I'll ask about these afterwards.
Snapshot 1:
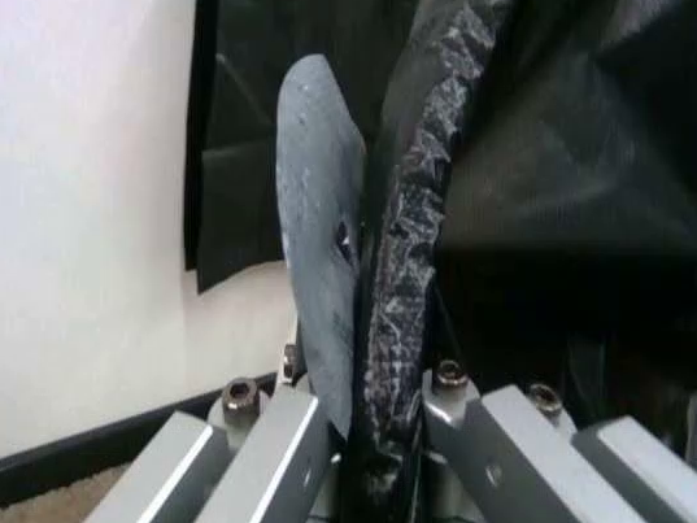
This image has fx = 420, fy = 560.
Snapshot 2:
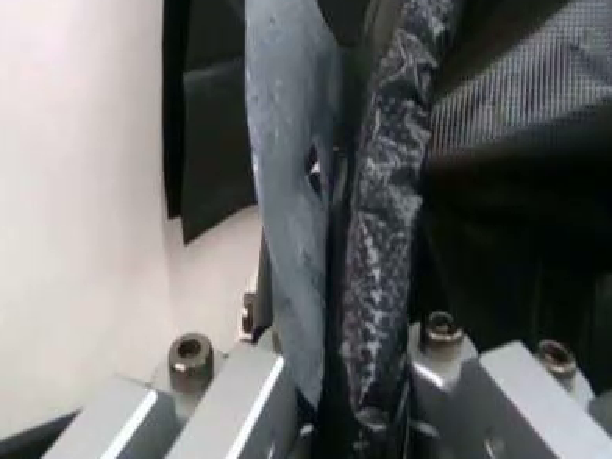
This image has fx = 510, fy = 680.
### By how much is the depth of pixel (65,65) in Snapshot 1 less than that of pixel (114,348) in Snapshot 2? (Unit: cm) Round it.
19

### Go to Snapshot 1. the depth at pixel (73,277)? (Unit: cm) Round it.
37

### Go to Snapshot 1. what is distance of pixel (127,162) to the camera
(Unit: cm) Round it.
36

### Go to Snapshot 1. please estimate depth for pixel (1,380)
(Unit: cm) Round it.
37

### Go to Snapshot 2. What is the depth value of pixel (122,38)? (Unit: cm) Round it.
37

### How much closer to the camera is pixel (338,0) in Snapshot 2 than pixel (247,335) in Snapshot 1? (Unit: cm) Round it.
12

